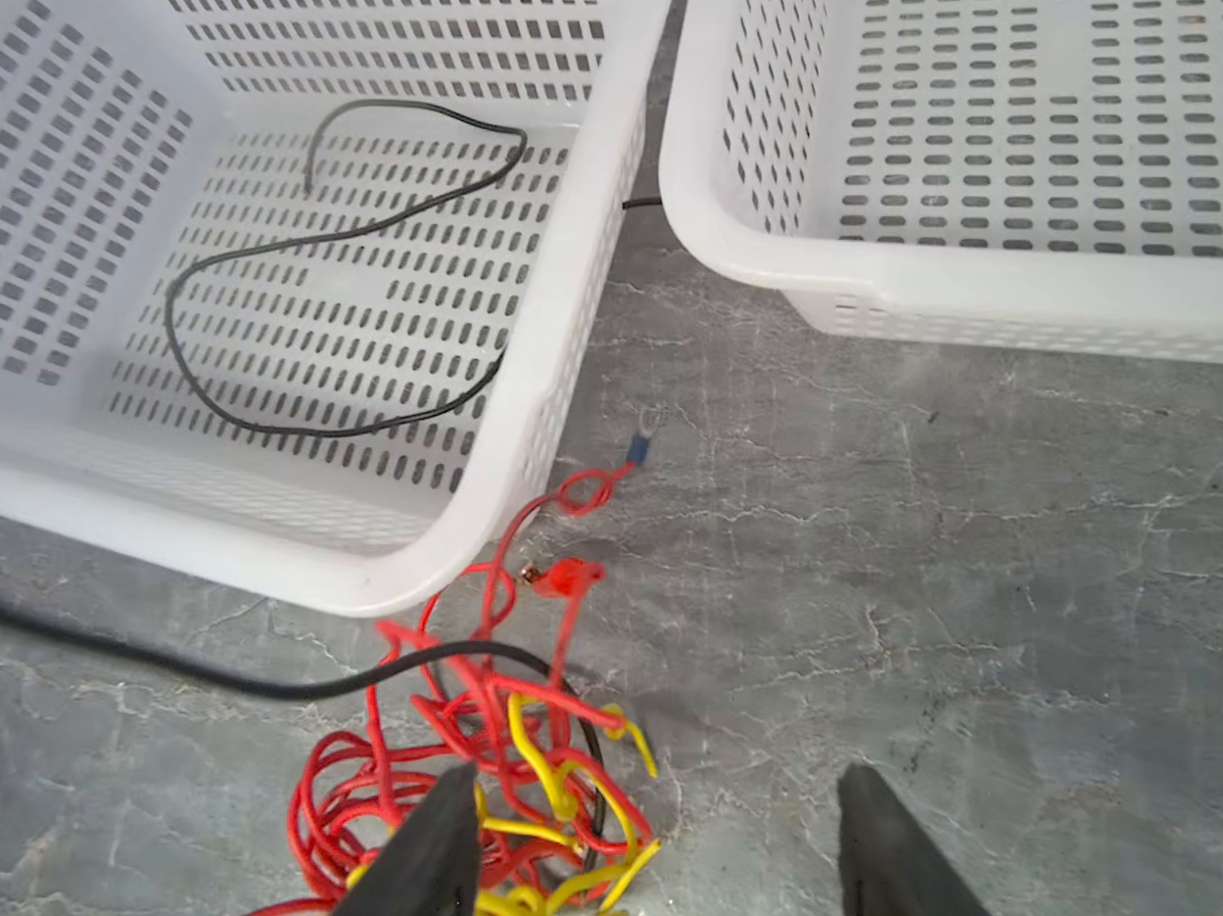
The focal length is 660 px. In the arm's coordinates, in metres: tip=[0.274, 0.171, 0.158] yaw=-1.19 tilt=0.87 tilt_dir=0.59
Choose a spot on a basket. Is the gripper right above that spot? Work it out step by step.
Basket: pixel (1146, 111)
Where the gripper would land: (750, 745)
Error right in the picture ~ 0.172 m
Error up in the picture ~ 0.218 m
Picture right, in the arm's axes = (cos(yaw), sin(yaw)) = (cos(-1.19), sin(-1.19)) = (0.372, -0.928)
Picture up, in the arm's axes = (-sin(yaw), cos(yaw)) = (0.928, 0.372)
Move = error right * picture right + error up * picture up = 0.172 * (0.372, -0.928) + 0.218 * (0.928, 0.372) = (0.266, -0.079) m
Goal = tip + move = (0.274, 0.171) + (0.266, -0.079) = (0.540, 0.092) m
Length of the move = sqrt(0.266**2 + (-0.079)**2) = 0.277 m
Lined up (within 0.02 m)? 0.277 >= 0.02, so no
